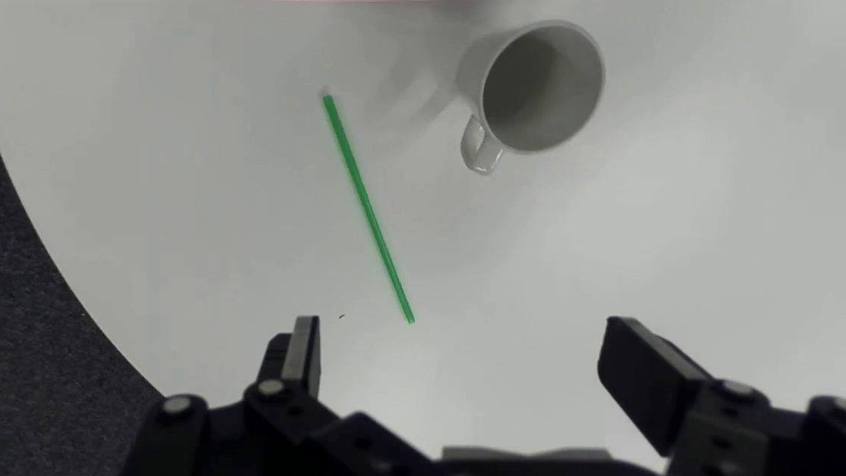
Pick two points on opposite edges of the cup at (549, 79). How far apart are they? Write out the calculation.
Actual size ~ 9.0 cm
Endpoints: (472, 111), (601, 58)
Apparent size = sqrt((601 - 472)**2 + (111 - 58)**2) = 139 px
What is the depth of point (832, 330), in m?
0.614
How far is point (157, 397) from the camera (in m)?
1.523
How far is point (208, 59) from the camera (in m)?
0.419
